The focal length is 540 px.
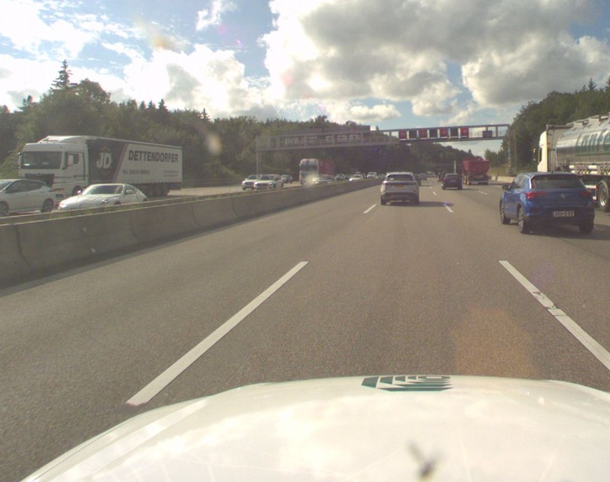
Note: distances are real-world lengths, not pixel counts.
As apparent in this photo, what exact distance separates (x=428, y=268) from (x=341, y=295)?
2246 mm

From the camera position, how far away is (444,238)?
489 inches

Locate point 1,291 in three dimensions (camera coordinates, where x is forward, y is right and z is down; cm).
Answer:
(846, -406, 61)

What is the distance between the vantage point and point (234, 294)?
7529mm

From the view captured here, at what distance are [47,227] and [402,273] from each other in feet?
20.9

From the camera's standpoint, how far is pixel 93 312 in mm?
6859

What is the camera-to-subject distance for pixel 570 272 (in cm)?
769

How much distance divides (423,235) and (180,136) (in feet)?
244

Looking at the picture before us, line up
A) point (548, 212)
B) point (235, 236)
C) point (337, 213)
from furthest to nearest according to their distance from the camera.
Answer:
point (337, 213)
point (235, 236)
point (548, 212)

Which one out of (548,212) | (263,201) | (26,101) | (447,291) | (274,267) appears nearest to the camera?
(447,291)

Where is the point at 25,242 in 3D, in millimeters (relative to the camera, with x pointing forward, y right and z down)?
(9809, -4409, -51)

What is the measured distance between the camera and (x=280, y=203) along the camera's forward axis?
2621 cm

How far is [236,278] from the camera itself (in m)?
8.53

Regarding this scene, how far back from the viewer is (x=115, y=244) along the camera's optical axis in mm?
12197

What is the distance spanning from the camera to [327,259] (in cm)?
1009

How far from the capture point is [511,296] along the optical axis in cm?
645

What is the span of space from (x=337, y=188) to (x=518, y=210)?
31590 millimetres

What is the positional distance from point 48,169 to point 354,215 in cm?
1988

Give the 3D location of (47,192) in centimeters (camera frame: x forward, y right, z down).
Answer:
(2645, -1116, -231)

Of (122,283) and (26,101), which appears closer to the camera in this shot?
(122,283)

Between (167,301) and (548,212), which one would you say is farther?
(548,212)

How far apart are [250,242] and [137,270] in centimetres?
372

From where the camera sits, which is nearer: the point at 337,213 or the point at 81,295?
the point at 81,295
